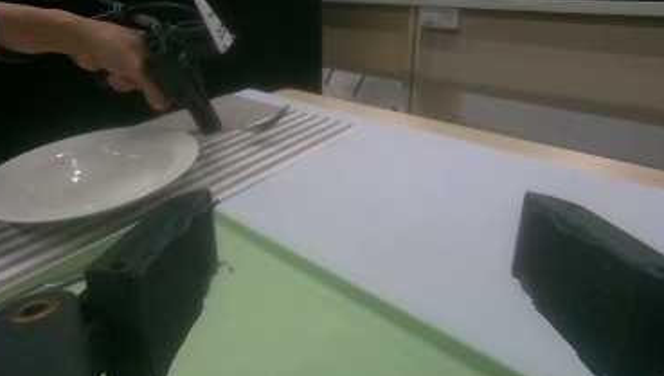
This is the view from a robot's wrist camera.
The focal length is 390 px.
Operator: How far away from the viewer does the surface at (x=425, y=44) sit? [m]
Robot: ~1.533 meters
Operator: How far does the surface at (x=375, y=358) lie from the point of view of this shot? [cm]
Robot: ~23.6 centimeters
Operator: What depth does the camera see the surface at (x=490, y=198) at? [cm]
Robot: ~39.2 centimeters
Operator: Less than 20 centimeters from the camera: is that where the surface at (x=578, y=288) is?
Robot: yes
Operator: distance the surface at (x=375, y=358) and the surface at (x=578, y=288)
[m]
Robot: ~0.181 meters
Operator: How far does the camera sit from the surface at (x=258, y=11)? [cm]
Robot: ~82.9 centimeters
